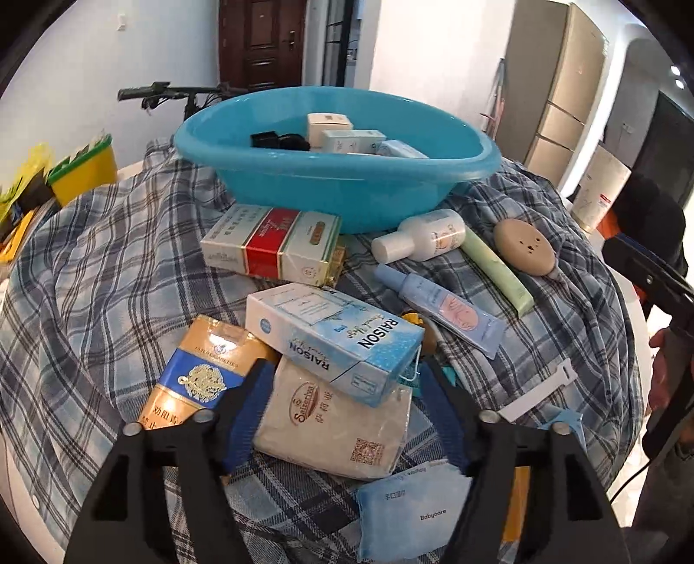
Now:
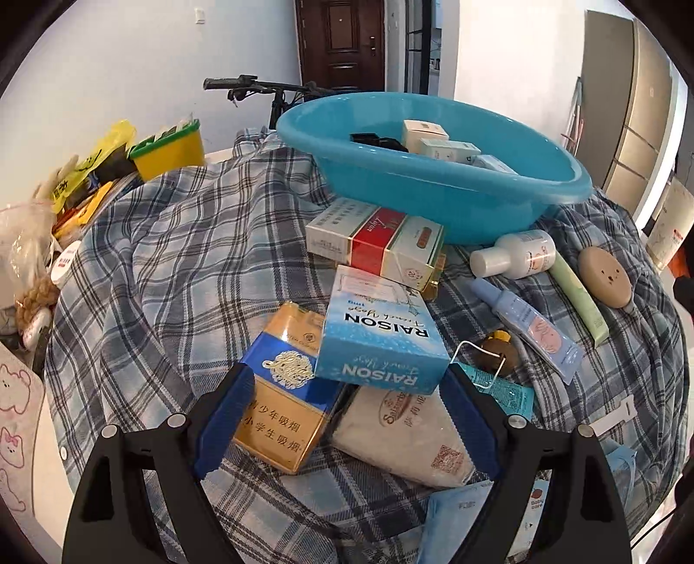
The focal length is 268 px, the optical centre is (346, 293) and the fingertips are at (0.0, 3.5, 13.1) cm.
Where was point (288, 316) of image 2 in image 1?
[200, 329]
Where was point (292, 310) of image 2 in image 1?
[204, 323]
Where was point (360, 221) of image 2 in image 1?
[252, 227]
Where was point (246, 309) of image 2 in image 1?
[156, 328]
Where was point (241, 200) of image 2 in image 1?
[149, 215]
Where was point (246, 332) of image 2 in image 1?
[159, 351]
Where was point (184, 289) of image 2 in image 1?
[101, 315]
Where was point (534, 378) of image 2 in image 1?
[451, 357]
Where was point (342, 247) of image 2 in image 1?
[237, 256]
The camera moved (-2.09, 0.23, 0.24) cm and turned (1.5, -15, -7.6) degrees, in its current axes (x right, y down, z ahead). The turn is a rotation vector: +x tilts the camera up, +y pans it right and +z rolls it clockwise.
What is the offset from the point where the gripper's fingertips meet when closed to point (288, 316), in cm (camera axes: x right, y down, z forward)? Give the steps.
Same point in image 1: (200, 329)
Lens distortion: too large to triangulate
Depth by eye ≈ 15.0 cm
Right of the camera = (x - centre x) * depth / focal length = (288 - 346) * 15.0 / 268 = -3.2 cm
Down from the camera = (y - centre y) * depth / focal length = (316 - 293) * 15.0 / 268 = 1.3 cm
Offset = (right, down, depth) - fingertips = (-3.2, 1.3, 15.0) - (0.0, 3.5, 13.1) = (-3.2, -2.2, 1.9) cm
Between the fingers? no
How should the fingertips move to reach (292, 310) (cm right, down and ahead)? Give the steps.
Same point in image 1: (204, 323)
Lens distortion: too large to triangulate
Depth by eye ≈ 15.3 cm
Right of the camera = (x - centre x) * depth / focal length = (292 - 346) * 15.3 / 268 = -3.1 cm
Down from the camera = (y - centre y) * depth / focal length = (310 - 293) * 15.3 / 268 = 1.0 cm
Offset = (right, down, depth) - fingertips = (-3.1, 1.0, 15.3) - (0.0, 3.5, 13.1) = (-3.1, -2.5, 2.2) cm
Between the fingers? no
